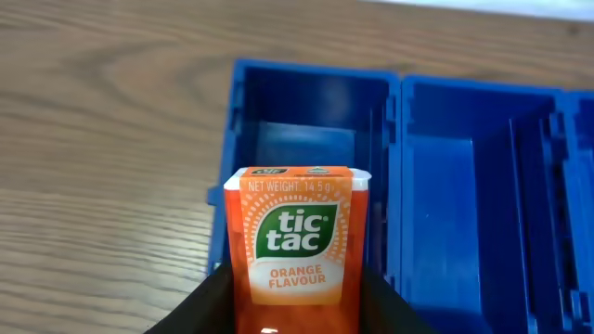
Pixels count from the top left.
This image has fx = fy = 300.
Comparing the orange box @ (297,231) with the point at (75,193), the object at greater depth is the point at (75,193).
